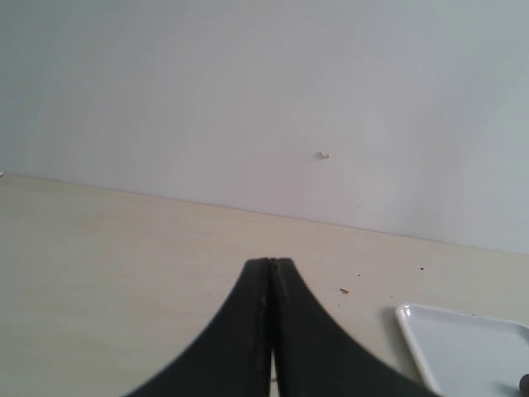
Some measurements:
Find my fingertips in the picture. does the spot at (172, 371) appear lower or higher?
Lower.

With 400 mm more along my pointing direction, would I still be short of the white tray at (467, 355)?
Nope.

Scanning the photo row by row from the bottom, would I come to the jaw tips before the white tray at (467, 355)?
Nope.

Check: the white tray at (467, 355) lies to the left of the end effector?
Nope.

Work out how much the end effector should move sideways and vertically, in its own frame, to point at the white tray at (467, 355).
229 mm to the right and 276 mm down.

